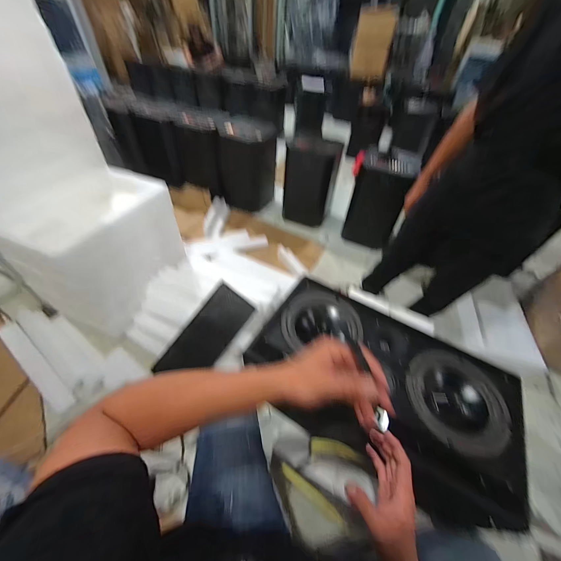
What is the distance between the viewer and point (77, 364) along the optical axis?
1.16 m

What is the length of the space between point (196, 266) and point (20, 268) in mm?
782

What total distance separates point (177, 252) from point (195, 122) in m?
1.11

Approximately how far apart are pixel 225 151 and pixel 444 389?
1.90m

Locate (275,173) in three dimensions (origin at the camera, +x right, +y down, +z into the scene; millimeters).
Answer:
(-45, -910, 2091)

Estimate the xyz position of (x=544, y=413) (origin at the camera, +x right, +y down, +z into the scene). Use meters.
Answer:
(1.268, 0.635, 1.188)

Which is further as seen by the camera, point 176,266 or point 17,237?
point 176,266

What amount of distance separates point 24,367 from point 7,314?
1.537 feet

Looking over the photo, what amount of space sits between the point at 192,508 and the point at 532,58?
1.34 metres

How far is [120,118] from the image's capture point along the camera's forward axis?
196.1 cm

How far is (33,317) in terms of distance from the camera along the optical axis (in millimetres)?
1270

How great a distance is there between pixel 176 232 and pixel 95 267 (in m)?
0.42

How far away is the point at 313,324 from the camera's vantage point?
0.65 meters

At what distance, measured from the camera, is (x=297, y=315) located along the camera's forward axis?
0.65 meters

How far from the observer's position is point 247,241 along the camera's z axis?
183.4 cm

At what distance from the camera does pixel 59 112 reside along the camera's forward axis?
1055mm

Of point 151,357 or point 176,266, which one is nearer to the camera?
point 151,357

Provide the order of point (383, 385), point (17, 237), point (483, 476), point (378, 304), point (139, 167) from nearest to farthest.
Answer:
point (383, 385)
point (483, 476)
point (378, 304)
point (17, 237)
point (139, 167)

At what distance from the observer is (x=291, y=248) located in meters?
1.87

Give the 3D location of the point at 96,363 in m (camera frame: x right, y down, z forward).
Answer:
(-0.860, 0.385, 1.166)

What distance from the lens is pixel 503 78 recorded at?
688 mm

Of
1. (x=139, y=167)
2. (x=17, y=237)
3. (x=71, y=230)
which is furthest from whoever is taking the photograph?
(x=139, y=167)

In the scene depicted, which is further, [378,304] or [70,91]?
[70,91]
